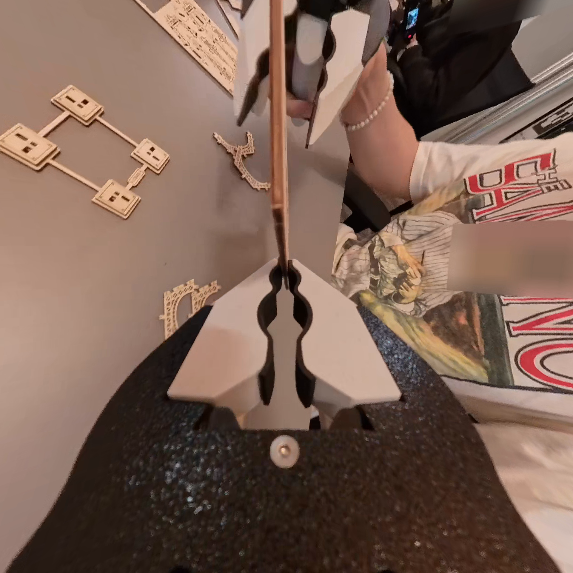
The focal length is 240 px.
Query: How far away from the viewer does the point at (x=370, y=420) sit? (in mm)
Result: 59 millimetres.
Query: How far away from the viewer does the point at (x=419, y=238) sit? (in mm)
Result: 379 millimetres.
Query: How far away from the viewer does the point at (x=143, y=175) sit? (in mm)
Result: 220 millimetres.
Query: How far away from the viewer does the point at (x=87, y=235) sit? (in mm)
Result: 184 millimetres.
